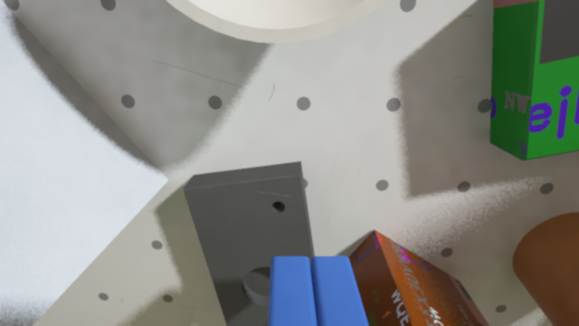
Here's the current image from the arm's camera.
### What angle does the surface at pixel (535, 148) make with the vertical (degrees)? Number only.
90

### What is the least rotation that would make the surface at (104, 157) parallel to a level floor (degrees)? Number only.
90

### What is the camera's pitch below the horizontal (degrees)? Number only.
67

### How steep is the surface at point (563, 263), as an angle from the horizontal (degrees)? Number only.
84

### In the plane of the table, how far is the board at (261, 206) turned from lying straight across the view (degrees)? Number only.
81

